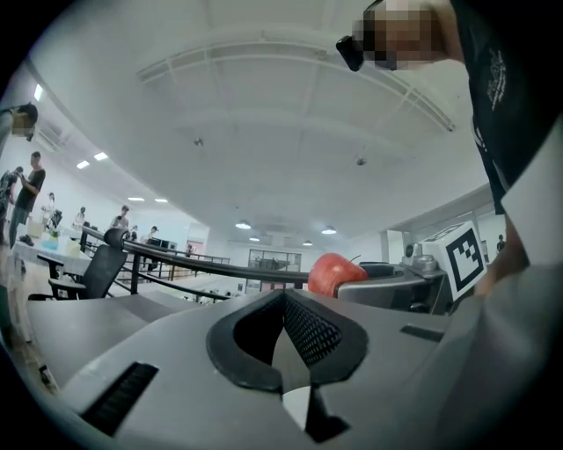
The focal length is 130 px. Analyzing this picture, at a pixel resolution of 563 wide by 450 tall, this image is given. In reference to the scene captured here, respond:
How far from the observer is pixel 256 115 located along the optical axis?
207.9 centimetres

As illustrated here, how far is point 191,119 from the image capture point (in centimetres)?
200.1

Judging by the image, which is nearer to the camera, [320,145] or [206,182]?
[320,145]

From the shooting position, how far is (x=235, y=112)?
2010 mm

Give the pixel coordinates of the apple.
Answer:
(334, 273)

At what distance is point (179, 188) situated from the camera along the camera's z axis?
286.3cm

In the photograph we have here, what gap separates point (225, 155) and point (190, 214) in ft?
7.06

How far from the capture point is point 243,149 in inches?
109.66

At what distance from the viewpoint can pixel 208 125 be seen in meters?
2.18

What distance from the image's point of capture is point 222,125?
2219mm

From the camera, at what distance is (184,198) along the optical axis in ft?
10.35

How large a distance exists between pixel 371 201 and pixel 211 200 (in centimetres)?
522.2

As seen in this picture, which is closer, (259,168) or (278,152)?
(278,152)

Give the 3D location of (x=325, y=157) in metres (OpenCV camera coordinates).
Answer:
(0.956, -1.519, 2.769)

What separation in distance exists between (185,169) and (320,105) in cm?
341.7

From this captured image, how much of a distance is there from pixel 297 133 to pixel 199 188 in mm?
3208

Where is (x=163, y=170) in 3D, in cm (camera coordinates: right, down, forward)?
(-265.3, -118.3, 223.1)

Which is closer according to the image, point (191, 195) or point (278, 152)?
point (278, 152)
